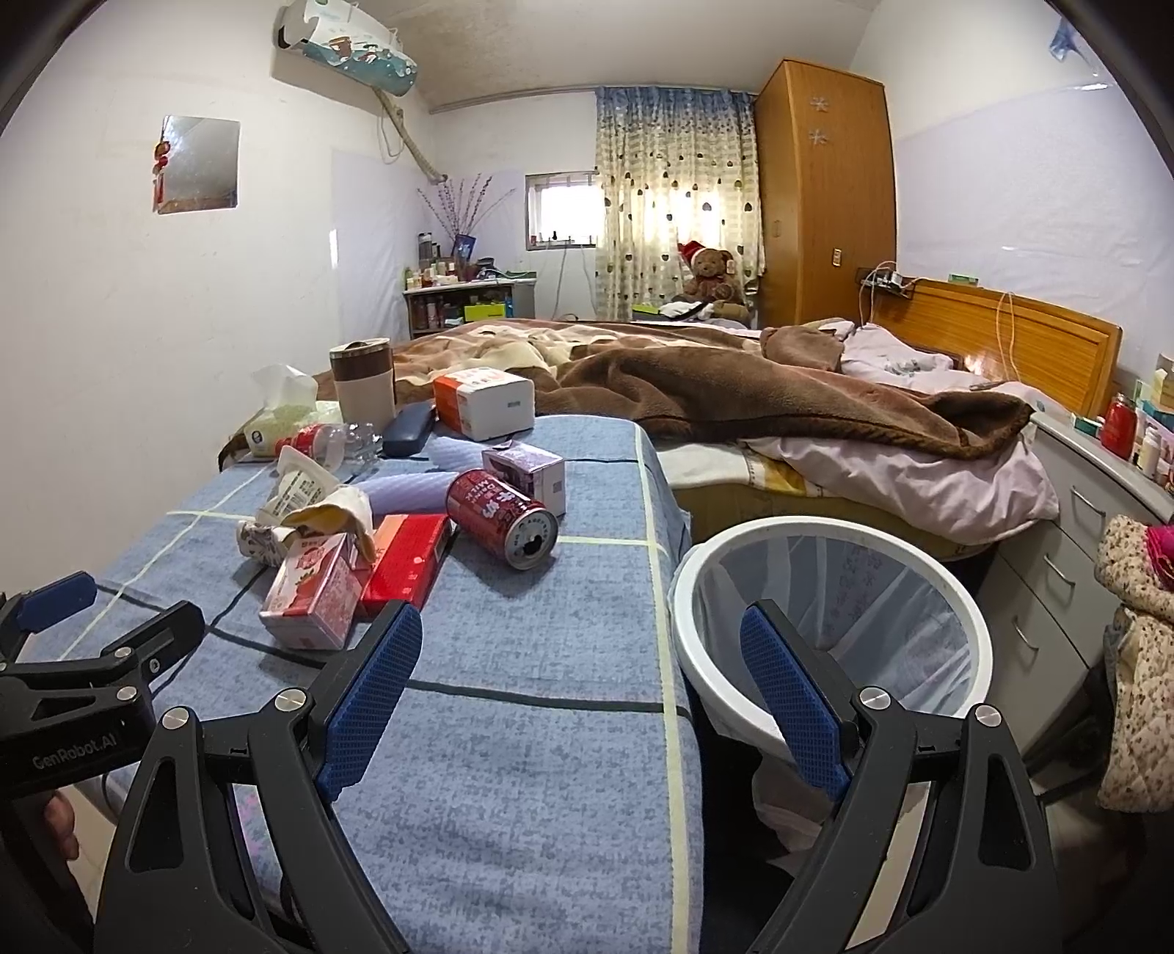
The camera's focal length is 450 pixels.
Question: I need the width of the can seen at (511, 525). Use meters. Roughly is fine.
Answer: Around 0.05m across.

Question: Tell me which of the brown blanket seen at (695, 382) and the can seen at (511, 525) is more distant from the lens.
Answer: It's the brown blanket.

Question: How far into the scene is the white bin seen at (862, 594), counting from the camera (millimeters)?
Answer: I'd estimate 339mm.

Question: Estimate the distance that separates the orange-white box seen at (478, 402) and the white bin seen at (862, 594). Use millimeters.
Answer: My estimate is 463mm.

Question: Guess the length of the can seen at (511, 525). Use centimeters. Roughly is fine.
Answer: That's around 9cm.

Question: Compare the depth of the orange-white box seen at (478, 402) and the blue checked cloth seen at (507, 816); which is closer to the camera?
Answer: Going with the blue checked cloth.

